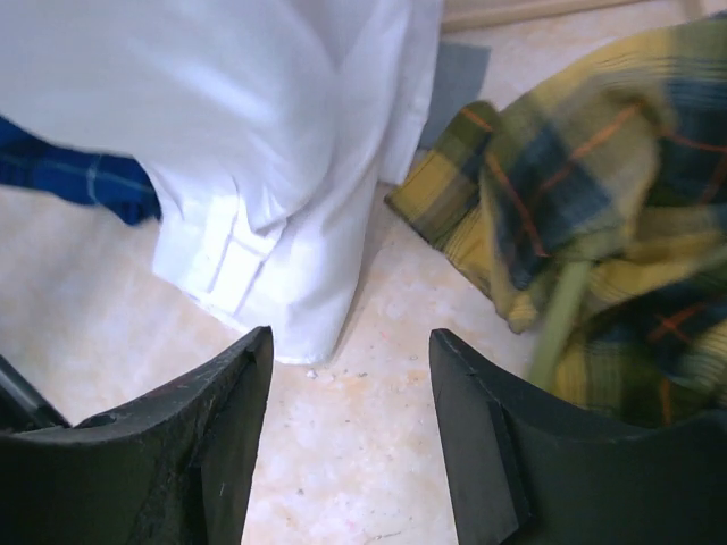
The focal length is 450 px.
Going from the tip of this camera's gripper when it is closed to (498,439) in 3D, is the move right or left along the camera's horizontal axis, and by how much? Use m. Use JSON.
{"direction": "right", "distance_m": 0.028}

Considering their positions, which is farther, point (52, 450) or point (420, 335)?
point (420, 335)

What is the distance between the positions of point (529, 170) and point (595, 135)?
0.03 metres

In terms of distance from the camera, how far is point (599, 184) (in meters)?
0.18

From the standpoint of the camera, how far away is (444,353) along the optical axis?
4.87 inches

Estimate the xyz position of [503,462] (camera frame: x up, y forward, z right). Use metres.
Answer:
(-0.032, 0.077, 0.024)

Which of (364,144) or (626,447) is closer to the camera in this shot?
(626,447)

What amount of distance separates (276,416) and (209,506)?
0.30 metres

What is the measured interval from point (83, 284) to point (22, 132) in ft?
0.53

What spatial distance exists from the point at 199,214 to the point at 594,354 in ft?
1.10

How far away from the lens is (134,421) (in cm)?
7.5

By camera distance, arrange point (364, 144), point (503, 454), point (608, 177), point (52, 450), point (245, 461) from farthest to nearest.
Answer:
1. point (364, 144)
2. point (608, 177)
3. point (245, 461)
4. point (503, 454)
5. point (52, 450)

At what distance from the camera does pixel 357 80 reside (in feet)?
1.02

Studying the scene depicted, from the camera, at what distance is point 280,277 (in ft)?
1.24

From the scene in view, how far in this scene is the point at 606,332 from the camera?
0.23 m

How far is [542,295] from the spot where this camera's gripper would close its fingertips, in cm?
11.5

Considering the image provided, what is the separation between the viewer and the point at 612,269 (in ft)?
0.63

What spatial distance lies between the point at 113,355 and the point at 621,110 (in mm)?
443

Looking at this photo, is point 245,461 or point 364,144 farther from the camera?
point 364,144

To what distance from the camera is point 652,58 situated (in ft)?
0.60

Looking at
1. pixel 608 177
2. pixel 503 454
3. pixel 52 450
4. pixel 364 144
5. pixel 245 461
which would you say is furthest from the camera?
pixel 364 144

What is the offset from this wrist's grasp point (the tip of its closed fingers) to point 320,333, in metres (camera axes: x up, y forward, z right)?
(-0.027, 0.218, -0.031)

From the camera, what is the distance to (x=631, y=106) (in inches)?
7.32

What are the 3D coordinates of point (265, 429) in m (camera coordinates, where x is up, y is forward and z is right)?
(-0.127, 0.368, -0.081)

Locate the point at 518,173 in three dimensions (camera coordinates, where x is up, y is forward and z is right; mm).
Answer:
(50, 213, 75)

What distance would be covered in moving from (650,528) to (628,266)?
16.9cm

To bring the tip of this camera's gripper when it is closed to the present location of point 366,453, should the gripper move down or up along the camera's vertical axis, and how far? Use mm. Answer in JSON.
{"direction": "down", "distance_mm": 118}
